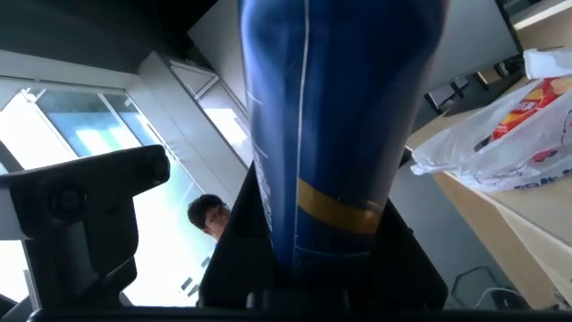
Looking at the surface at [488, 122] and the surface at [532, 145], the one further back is the surface at [488, 122].
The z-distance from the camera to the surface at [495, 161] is 19 in.
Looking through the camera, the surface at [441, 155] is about 26 in away.
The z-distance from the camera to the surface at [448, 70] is 47 in.
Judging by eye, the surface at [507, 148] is 19 in from the camera.
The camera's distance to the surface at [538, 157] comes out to 18 in.
